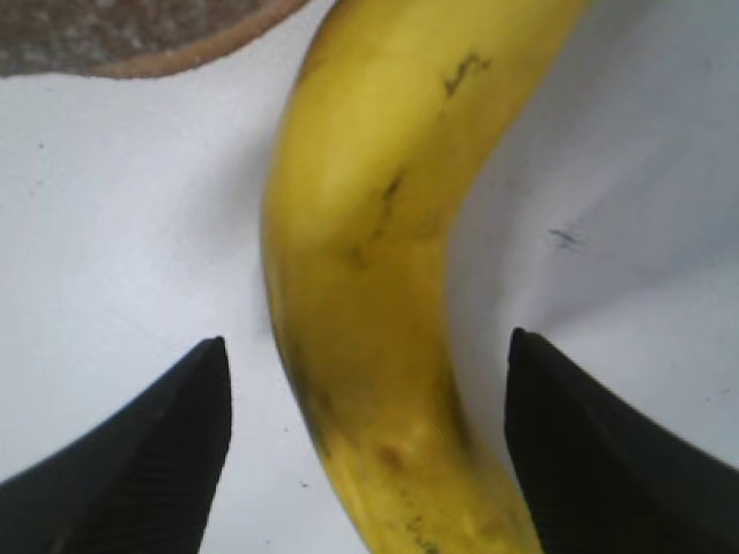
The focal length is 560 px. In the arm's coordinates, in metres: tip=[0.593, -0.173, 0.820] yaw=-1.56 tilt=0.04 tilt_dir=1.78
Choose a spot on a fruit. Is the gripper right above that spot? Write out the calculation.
Fruit: at (381, 289)
Where the gripper would land: (366, 374)
Error right in the picture: about 0.002 m
Error up in the picture: about 0.029 m
Picture right, in the arm's axes = (cos(yaw), sin(yaw)) = (cos(-1.56), sin(-1.56)) = (0.011, -1.000)
Picture up, in the arm's axes = (-sin(yaw), cos(yaw)) = (1.000, 0.011)
Move = error right * picture right + error up * picture up = 0.002 * (0.011, -1.000) + 0.029 * (1.000, 0.011) = (0.029, -0.002) m
Target = tip + move = (0.593, -0.173) + (0.029, -0.002) = (0.622, -0.175) m
Length of the move = sqrt(0.029^2 + (-0.002)^2) = 0.029 m
Lined up (within 0.02 m)? 0.029 >= 0.02, so no
